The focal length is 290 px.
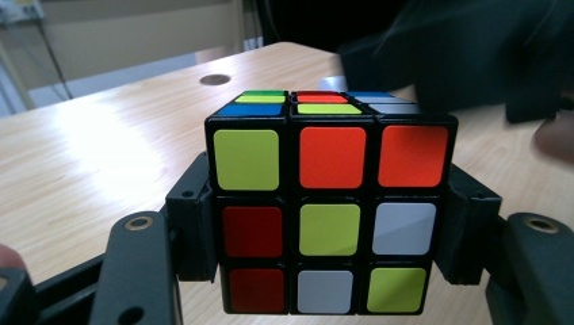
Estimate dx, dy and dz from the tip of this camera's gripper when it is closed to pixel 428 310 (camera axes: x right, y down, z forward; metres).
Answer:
(0.075, 0.081, 0.061)

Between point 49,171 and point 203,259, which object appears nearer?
point 203,259

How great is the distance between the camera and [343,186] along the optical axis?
0.073m

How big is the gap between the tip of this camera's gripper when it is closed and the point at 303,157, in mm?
43

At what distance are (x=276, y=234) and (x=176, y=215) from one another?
2.6 centimetres

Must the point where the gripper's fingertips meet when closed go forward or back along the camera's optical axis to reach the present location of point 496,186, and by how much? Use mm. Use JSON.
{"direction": "forward", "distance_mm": 153}

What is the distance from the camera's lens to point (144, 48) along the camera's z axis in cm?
152.6

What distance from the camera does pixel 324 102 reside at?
85mm

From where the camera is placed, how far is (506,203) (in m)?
0.248

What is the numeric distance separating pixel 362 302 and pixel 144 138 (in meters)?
0.314

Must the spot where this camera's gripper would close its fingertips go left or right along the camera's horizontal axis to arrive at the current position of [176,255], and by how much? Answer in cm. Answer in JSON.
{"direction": "left", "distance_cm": 3.6}

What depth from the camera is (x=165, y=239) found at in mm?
64

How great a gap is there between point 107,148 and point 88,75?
1372 mm

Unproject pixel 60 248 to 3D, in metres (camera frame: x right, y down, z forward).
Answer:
(-0.163, 0.062, 0.209)

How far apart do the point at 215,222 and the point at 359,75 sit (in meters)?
0.081

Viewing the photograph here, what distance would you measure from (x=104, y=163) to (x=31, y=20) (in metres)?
1.330

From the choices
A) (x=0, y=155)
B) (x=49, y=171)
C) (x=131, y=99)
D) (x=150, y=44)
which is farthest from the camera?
(x=150, y=44)

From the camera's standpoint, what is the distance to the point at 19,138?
328 millimetres

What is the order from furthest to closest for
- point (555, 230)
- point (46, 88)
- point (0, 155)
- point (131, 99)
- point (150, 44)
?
point (150, 44)
point (46, 88)
point (131, 99)
point (0, 155)
point (555, 230)

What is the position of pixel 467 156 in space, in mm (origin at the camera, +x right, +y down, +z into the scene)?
(189, -6, 305)

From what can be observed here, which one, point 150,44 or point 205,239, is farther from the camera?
point 150,44

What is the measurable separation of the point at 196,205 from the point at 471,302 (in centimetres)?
18.9

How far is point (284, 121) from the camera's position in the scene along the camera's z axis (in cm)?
6.9

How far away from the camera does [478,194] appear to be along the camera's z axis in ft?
0.232

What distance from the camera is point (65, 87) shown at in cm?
132.9

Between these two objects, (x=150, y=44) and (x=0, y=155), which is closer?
(x=0, y=155)

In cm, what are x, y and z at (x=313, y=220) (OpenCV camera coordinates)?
(0.7, 1.5, 7.6)
